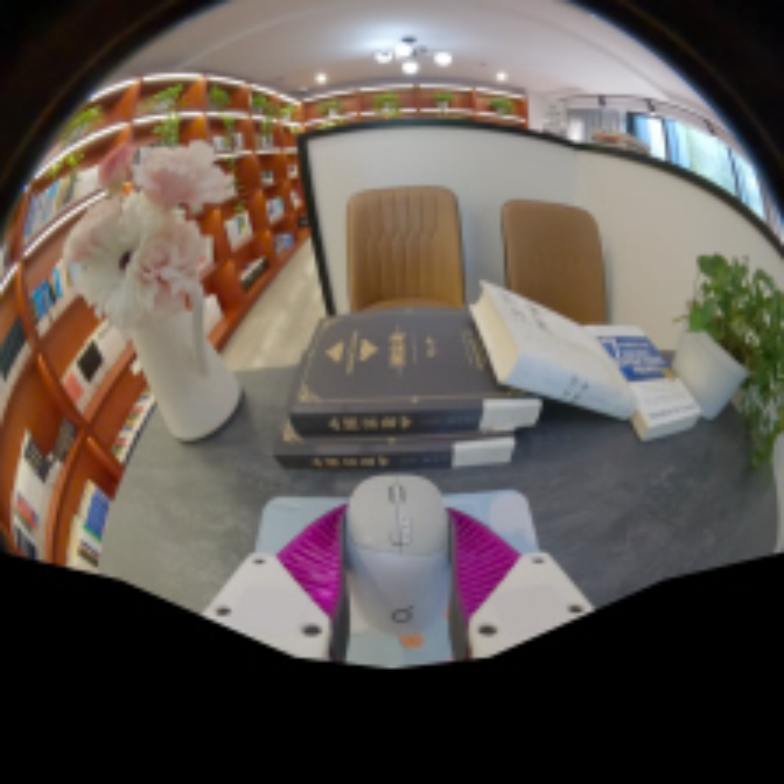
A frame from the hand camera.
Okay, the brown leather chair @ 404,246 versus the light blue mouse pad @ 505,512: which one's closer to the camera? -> The light blue mouse pad, I think.
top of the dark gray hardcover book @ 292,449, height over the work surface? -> It reaches 0.032m.
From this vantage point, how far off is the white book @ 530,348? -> Looks like 0.251m.
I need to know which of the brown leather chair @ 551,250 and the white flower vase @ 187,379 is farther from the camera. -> That would be the brown leather chair.
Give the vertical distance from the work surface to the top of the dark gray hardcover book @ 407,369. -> It reaches 0.071m.
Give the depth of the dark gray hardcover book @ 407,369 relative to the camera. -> The depth is 0.303m.
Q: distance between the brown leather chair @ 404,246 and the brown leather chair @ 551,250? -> Roughly 0.509m.
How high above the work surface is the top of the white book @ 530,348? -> Its top is 0.110m up.
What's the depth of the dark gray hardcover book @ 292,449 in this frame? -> It's roughly 0.287m from the lens.
